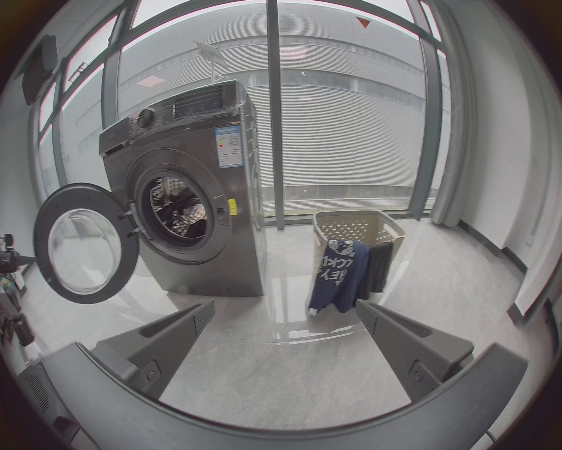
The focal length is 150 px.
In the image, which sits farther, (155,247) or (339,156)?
(339,156)

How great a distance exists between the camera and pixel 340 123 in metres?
1.00

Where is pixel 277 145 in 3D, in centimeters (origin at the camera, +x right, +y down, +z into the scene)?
(-2.2, -52.4, 93.2)

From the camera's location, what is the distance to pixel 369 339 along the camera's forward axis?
0.47 m

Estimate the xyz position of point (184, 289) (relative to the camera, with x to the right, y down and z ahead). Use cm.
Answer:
(-48.7, 32.5, 65.4)

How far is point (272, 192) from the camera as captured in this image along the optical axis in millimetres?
1191

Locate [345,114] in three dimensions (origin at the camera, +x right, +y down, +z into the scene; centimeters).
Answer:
(49.7, -85.2, 96.9)

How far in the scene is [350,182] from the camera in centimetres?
124.5

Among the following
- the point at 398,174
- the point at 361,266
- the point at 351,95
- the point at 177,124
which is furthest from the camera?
the point at 398,174

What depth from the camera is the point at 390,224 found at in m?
0.62

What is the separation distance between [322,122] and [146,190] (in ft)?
3.87

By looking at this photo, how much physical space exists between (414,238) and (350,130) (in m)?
1.05

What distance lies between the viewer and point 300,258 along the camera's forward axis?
3.077 ft

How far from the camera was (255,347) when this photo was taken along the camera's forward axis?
1.590 feet

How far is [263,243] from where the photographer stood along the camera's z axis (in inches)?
31.64

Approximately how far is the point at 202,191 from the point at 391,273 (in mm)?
1041

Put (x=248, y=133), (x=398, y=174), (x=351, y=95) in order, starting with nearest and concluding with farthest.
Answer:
(x=248, y=133) → (x=351, y=95) → (x=398, y=174)

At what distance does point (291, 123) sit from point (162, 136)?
3.046 ft

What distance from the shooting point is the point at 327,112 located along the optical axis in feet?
3.15

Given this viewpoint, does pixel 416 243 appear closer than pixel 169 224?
No

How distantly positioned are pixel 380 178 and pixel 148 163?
1.63 metres

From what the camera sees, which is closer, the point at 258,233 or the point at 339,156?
the point at 258,233

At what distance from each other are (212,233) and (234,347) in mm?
457
